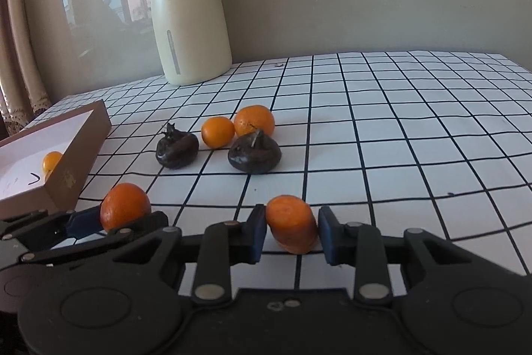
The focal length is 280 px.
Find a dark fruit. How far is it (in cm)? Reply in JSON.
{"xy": [254, 152], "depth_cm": 22.3}
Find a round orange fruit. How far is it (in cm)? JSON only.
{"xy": [126, 201], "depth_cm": 16.2}
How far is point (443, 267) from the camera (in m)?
0.06
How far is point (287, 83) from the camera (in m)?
0.41
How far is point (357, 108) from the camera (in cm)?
31.4
